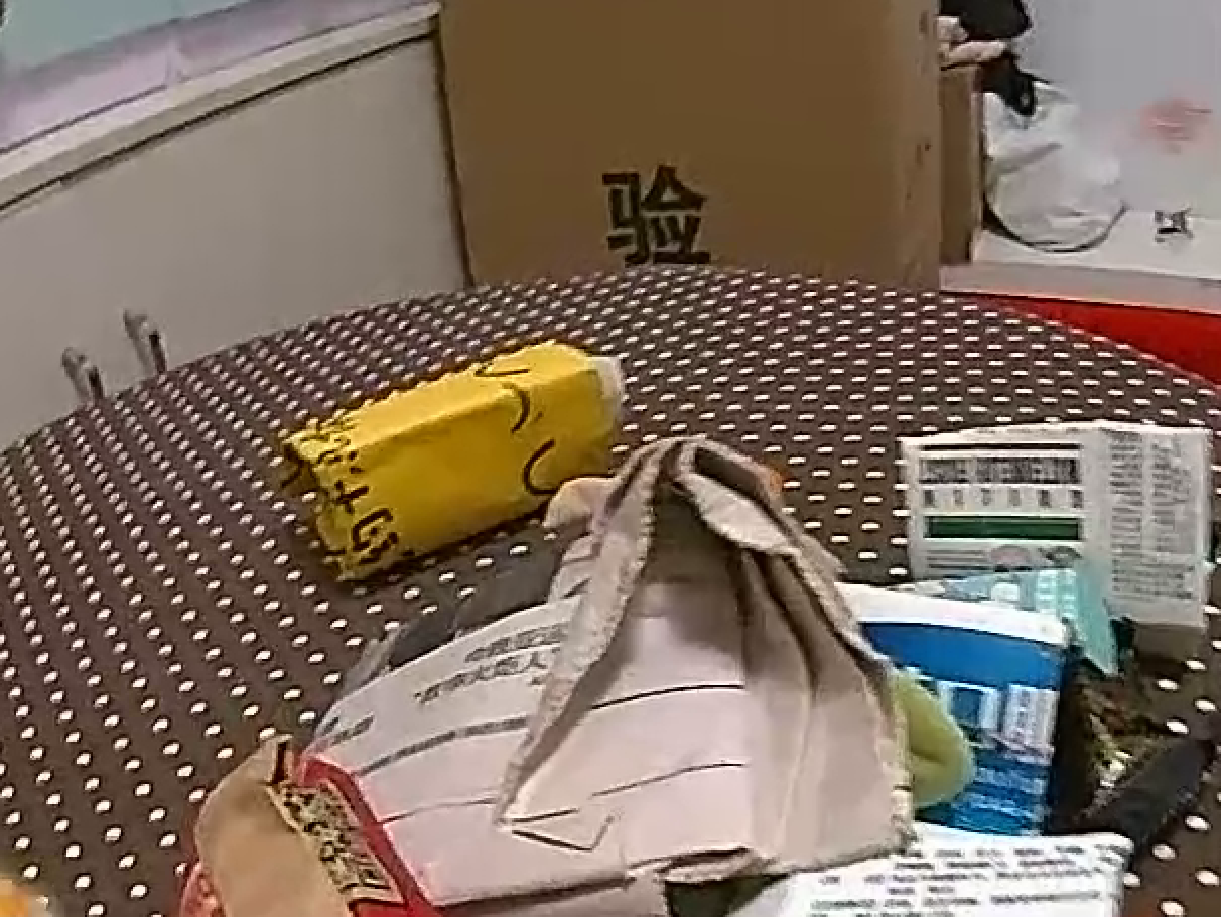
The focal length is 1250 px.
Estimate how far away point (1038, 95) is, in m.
1.532
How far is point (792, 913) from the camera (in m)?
0.189
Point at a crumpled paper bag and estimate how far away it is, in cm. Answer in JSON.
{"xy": [686, 662], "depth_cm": 23.0}
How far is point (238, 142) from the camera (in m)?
0.896
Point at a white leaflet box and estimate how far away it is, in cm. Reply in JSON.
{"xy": [1064, 512], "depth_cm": 29.5}
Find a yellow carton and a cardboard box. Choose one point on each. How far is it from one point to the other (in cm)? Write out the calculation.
Yellow carton: pixel (448, 460), depth ≈ 34.6 cm
Cardboard box: pixel (686, 97), depth ≈ 109.1 cm
Gap across the image ≈ 43.8 cm
Depth gap = 109.1 - 34.6 = 74.5 cm
Straight-line distance = sqrt(gap across the image^2 + depth gap^2) = sqrt(43.8^2 + 74.5^2) = 86.4 cm
